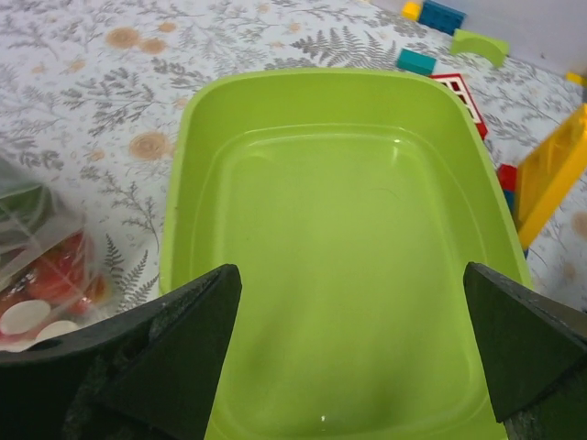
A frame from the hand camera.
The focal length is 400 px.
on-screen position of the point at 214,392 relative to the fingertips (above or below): below
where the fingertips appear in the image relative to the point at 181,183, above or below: below
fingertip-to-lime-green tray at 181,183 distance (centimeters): 23
